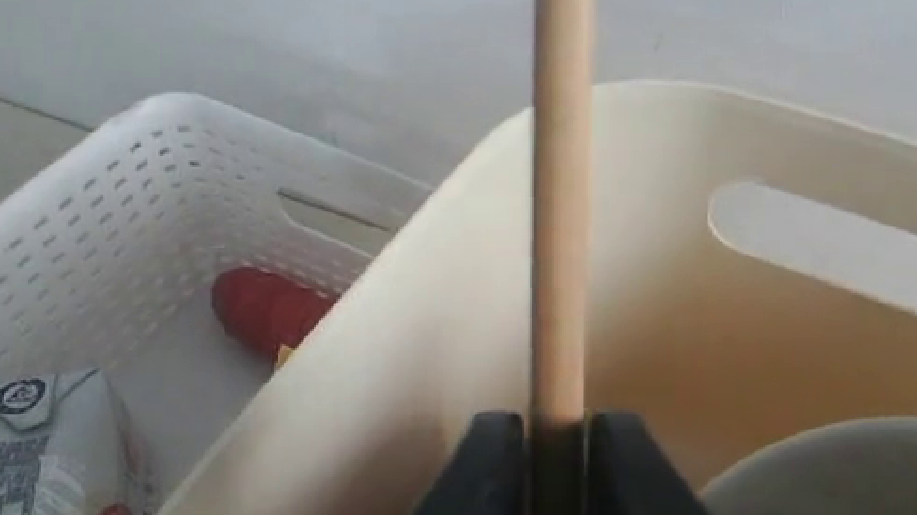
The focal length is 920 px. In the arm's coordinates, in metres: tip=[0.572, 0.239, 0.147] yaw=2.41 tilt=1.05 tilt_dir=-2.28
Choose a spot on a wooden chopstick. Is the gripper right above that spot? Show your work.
Wooden chopstick: pixel (566, 91)
Where the gripper would land: (562, 480)
Error right in the picture ~ 0.000 m
Error up in the picture ~ 0.021 m
Picture right, in the arm's axes = (cos(yaw), sin(yaw)) = (cos(2.41), sin(2.41)) = (-0.744, 0.668)
Picture up, in the arm's axes = (-sin(yaw), cos(yaw)) = (-0.668, -0.744)
Move = error right * picture right + error up * picture up = 0.000 * (-0.744, 0.668) + 0.021 * (-0.668, -0.744) = (-0.014, -0.016) m
Goal = tip + move = (0.572, 0.239) + (-0.014, -0.016) = (0.558, 0.223) m
Distance to move = sqrt((-0.014)**2 + (-0.016)**2) = 0.021 m
Lined up (within 0.02 m)? 0.021 >= 0.02, so no
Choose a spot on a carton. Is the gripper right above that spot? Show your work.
Carton: pixel (29, 463)
Where the gripper would land: (562, 480)
Error right in the picture ~ -0.150 m
Error up in the picture ~ 0.063 m
Picture right, in the arm's axes = (cos(yaw), sin(yaw)) = (cos(2.41), sin(2.41)) = (-0.744, 0.668)
Picture up, in the arm's axes = (-sin(yaw), cos(yaw)) = (-0.668, -0.744)
Move = error right * picture right + error up * picture up = -0.150 * (-0.744, 0.668) + 0.063 * (-0.668, -0.744) = (0.070, -0.147) m
Goal = tip + move = (0.572, 0.239) + (0.070, -0.147) = (0.642, 0.092) m
Distance to move = sqrt(0.070**2 + (-0.147)**2) = 0.163 m
Lined up (within 0.02 m)? 0.163 >= 0.02, so no
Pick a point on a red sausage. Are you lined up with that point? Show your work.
Red sausage: pixel (271, 311)
Where the gripper would land: (562, 480)
Error right in the picture ~ -0.104 m
Error up in the picture ~ 0.138 m
Picture right, in the arm's axes = (cos(yaw), sin(yaw)) = (cos(2.41), sin(2.41)) = (-0.744, 0.668)
Picture up, in the arm's axes = (-sin(yaw), cos(yaw)) = (-0.668, -0.744)
Move = error right * picture right + error up * picture up = -0.104 * (-0.744, 0.668) + 0.138 * (-0.668, -0.744) = (-0.015, -0.172) m
Goal = tip + move = (0.572, 0.239) + (-0.015, -0.172) = (0.557, 0.067) m
Distance to move = sqrt((-0.015)**2 + (-0.172)**2) = 0.173 m
Lined up (within 0.02 m)? 0.173 >= 0.02, so no
